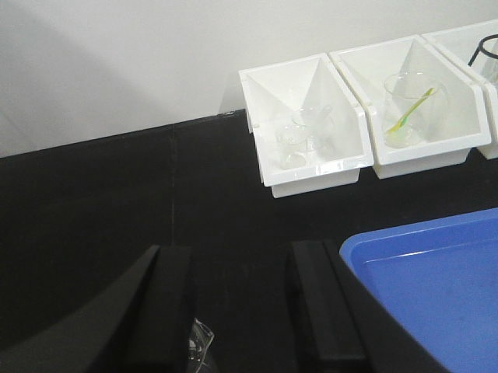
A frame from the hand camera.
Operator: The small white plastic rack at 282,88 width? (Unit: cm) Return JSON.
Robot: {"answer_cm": 15.1}
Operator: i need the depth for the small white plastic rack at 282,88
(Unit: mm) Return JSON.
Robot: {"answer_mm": 679}
